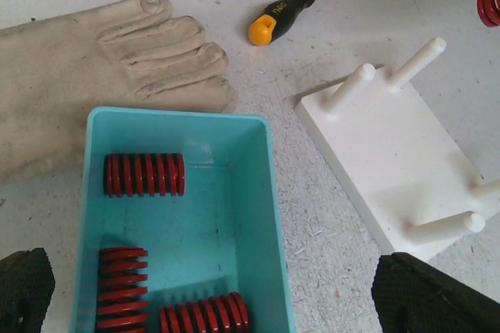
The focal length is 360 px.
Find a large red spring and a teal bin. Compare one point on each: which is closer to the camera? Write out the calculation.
Large red spring: at (209, 322), depth: about 20.8 cm
Teal bin: at (213, 243), depth: about 25.5 cm
Comparison: 20.8 < 25.5
Answer: large red spring
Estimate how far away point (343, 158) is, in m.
0.294
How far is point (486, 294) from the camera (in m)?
0.284
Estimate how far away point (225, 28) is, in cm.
34.2
